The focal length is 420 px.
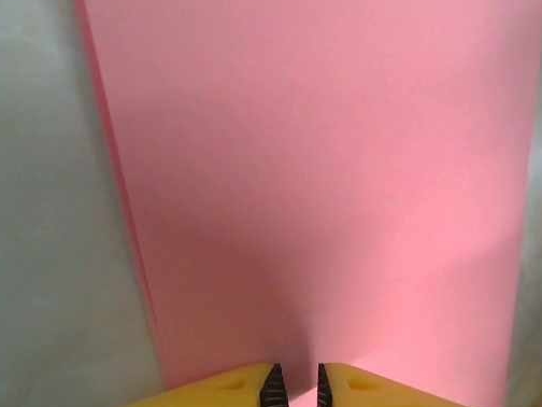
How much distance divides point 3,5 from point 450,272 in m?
0.108

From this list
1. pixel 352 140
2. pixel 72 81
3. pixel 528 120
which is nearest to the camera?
pixel 72 81

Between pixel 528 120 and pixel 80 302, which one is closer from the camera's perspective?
pixel 80 302

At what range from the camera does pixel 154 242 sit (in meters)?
0.075

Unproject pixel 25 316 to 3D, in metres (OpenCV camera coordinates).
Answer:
(-0.039, 0.018, 0.068)

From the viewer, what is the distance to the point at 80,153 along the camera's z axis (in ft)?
0.224

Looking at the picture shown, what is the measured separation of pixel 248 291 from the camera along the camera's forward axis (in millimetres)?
85

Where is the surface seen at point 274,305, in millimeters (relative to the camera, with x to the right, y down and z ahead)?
(1, 21, 88)

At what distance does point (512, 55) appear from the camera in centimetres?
10.6

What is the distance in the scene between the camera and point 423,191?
10.1 centimetres

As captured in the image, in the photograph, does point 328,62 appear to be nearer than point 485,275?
Yes

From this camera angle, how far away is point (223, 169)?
78mm

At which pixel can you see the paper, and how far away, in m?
[321, 159], 0.087 m

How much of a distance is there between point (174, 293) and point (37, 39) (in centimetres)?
4.6

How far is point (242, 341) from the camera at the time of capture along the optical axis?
0.086 metres

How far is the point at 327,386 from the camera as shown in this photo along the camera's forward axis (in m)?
0.076

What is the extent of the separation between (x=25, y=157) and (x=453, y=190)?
92 millimetres

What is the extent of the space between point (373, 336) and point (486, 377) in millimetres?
54
